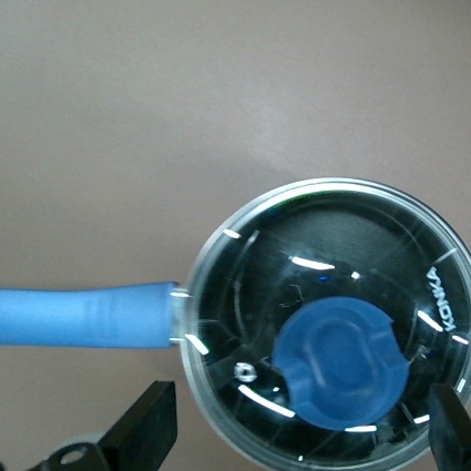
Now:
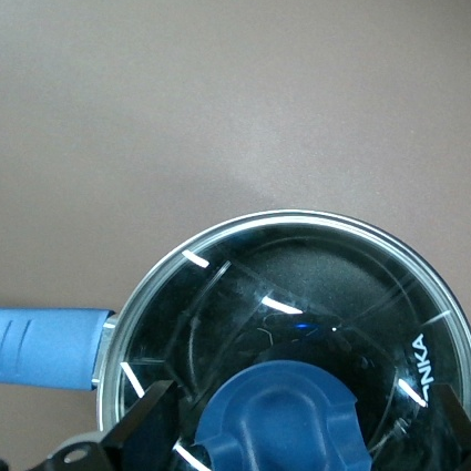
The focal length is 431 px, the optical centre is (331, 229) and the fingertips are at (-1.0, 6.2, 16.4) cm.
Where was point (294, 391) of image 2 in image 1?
[342, 320]
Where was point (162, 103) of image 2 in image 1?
[178, 97]
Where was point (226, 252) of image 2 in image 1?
[257, 223]
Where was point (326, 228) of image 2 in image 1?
[343, 192]
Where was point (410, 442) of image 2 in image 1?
[433, 355]
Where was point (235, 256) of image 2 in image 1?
[263, 225]
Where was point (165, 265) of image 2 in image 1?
[219, 239]
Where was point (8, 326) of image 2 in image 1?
[99, 303]
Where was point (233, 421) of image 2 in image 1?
[299, 348]
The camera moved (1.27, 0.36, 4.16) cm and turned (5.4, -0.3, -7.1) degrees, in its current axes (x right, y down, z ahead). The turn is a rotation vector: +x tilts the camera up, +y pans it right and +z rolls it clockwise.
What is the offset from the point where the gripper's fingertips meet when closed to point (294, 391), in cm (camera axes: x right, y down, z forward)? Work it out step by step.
Match in image 1: (342, 320)
Lens distortion: small
Without the rotation = (342, 320) rotated by (-5.4, 0.3, 7.1) degrees = (330, 364)
Disparity in x = 330 - 294 = 36 px
Pixels from centre = 330 - 331 = -1 px
Depth = (focal length * move right - pixels from centre * move ahead) / disparity = (431 * 1.27 - (-1) * 4.16) / 36 = (547.37 - (-4.16)) / 36 = 551.53 / 36 = 15.3 cm
Right of the camera = (x - centre x) * depth / focal length = (294 - 331) * 15.3 / 431 = -1.3 cm
Down from the camera = (y - centre y) * depth / focal length = (391 - 229) * 15.3 / 431 = 5.8 cm
From the fingertips = (right, down, depth) - fingertips = (-1.3, 5.8, 15.3) - (-1.0, 6.2, 16.4) = (-0.3, -0.4, -1.1) cm
Would closing now pinch that exact spot? yes
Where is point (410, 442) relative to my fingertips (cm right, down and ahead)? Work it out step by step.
Match in image 1: (433, 355)
Lens distortion: small
Without the rotation = (433, 355) rotated by (-5.4, 0.3, 7.1) degrees = (419, 413)
Disparity in y = 413 - 442 = -29 px
Pixels from centre = 413 - 229 = 184 px
Depth = (focal length * move down - pixels from centre * move ahead) / disparity = (431 * 0.36 - 184 * 4.16) / (-29) = (155.16 - 765.44) / (-29) = -610.28 / (-29) = 21.0 cm
Right of the camera = (x - centre x) * depth / focal length = (410 - 331) * 21.0 / 431 = 3.8 cm
Down from the camera = (y - centre y) * depth / focal length = (442 - 229) * 21.0 / 431 = 10.4 cm
From the fingertips = (right, down, depth) - fingertips = (3.8, 10.4, 21.0) - (-1.0, 6.2, 16.4) = (4.8, 4.2, 4.6) cm
Would closing now pinch that exact spot? no
